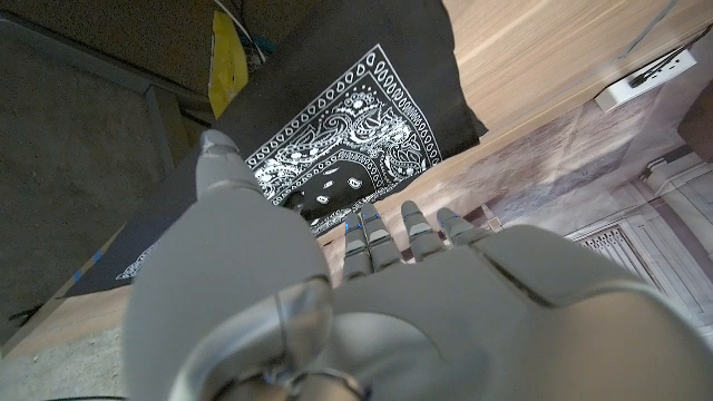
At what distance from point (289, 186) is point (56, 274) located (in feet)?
2.472

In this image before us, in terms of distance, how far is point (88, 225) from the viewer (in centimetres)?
70.9

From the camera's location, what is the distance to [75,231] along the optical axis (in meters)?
0.682

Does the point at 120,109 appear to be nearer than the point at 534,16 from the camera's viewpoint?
No

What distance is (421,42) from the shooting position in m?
0.186

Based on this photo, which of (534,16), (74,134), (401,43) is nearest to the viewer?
(401,43)

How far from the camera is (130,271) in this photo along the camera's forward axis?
0.351 metres

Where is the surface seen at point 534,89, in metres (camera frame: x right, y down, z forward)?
(0.291, -0.171, 0.394)

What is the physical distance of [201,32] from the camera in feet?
3.189

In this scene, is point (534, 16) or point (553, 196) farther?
point (553, 196)

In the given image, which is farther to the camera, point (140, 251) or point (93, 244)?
point (93, 244)

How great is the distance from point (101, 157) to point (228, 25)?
61.3 cm

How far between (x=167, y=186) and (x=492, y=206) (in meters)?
0.778

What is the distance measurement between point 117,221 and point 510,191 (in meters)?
1.194

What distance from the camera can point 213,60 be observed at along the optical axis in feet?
3.505

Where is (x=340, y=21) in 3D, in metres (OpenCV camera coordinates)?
(-0.006, -0.101, 0.147)

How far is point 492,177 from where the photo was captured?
745mm

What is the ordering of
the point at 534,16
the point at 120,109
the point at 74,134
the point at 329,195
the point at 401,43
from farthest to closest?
the point at 120,109 → the point at 74,134 → the point at 329,195 → the point at 534,16 → the point at 401,43

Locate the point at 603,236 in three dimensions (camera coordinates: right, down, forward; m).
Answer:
(0.621, 0.068, 0.610)

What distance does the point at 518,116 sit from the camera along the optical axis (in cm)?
50.6

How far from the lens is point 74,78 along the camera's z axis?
0.811 meters

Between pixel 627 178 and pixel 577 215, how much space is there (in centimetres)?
12.7

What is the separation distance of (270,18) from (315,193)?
93.7 centimetres
